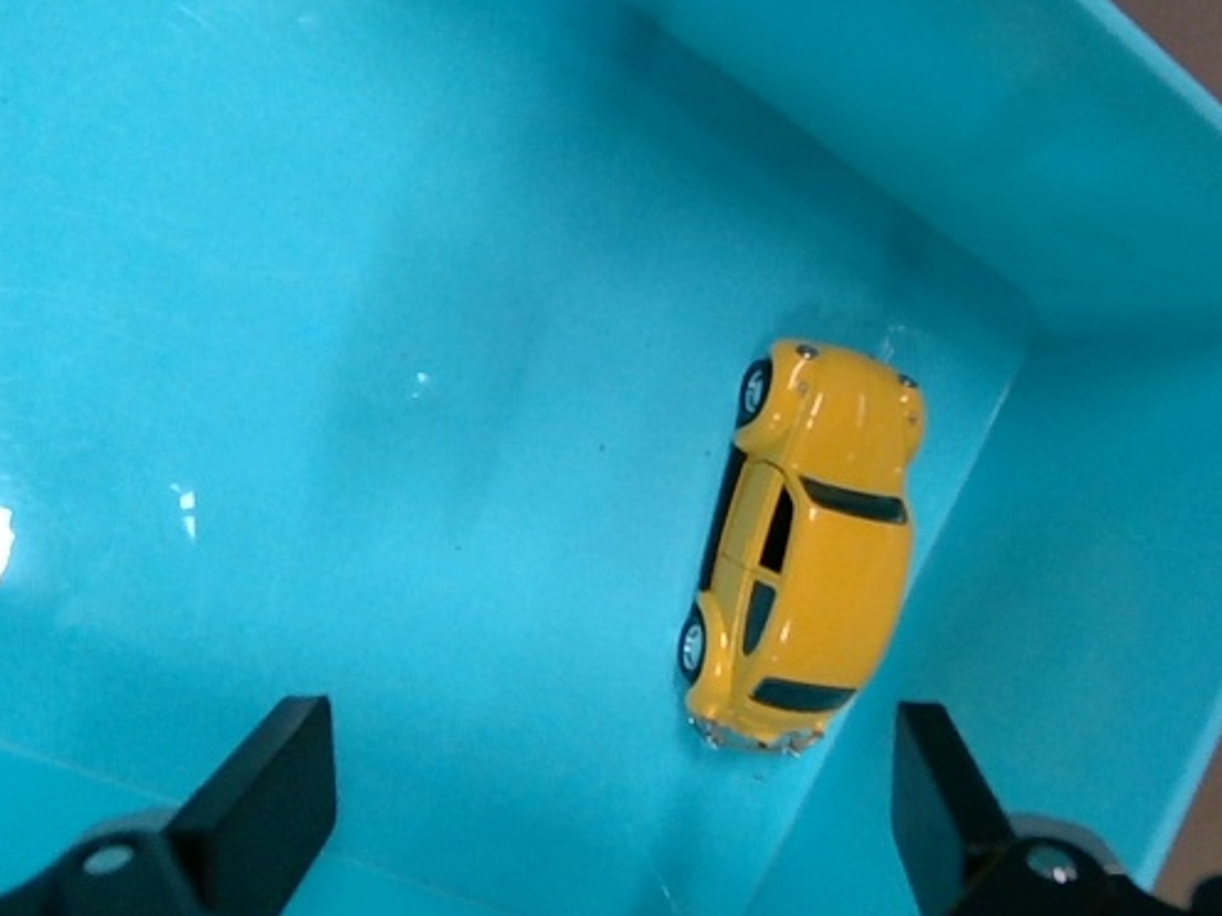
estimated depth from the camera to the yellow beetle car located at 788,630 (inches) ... 9.1
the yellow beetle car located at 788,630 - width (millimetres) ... 54
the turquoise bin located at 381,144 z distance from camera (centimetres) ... 22.5
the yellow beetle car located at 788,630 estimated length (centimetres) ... 10.7
